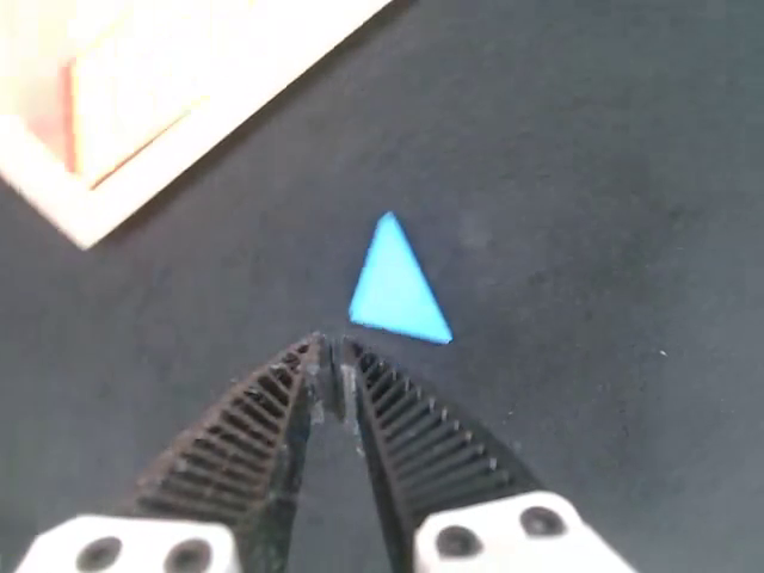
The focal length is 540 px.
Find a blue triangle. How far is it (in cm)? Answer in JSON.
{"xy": [394, 299], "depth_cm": 17.7}
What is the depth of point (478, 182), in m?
0.168
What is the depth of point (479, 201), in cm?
17.0
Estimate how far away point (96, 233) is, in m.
0.157
